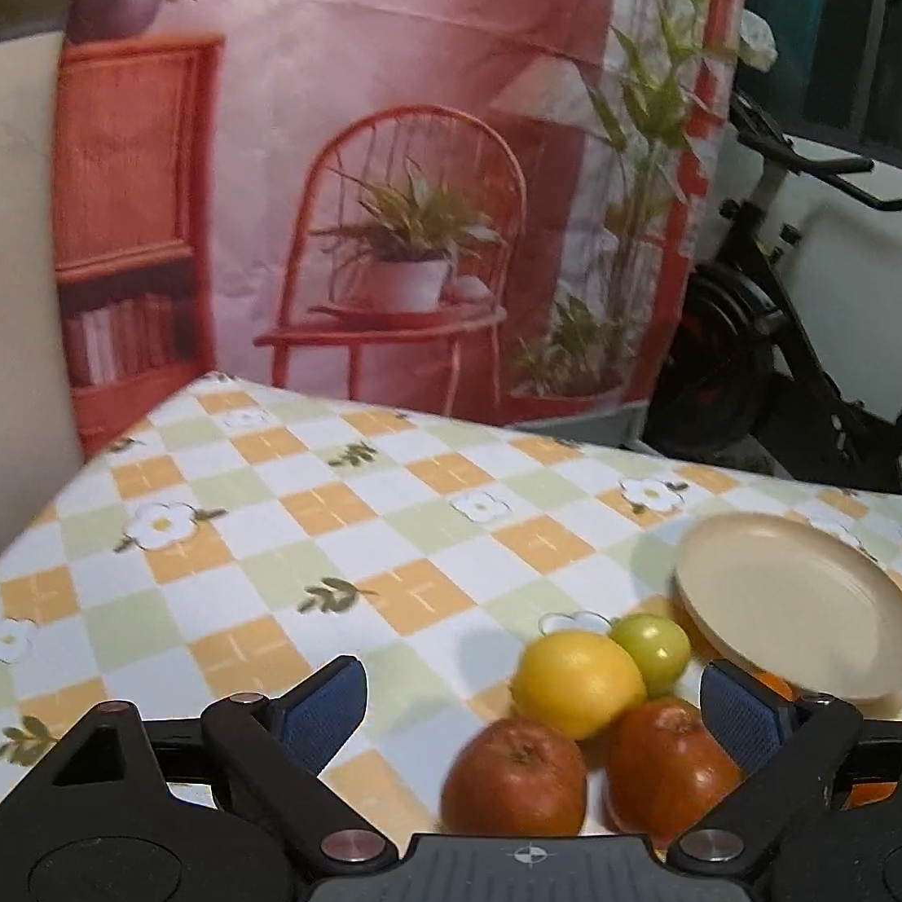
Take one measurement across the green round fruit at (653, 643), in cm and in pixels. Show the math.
True size ≈ 4.2 cm
Endpoints: (634, 614), (677, 679)
Apparent size = sqrt((677 - 634)^2 + (679 - 614)^2) = 78 px
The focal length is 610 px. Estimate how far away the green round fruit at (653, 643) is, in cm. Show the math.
Depth = focal length * true size / apparent size = 610 * 4.2 / 78 = 32.8 cm
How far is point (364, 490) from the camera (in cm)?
45.1
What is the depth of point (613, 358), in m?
1.30
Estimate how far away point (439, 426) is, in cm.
56.1
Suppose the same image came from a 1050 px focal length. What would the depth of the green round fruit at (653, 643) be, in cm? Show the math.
Depth = focal length * true size / apparent size = 1050 * 4.2 / 78 = 56.5 cm
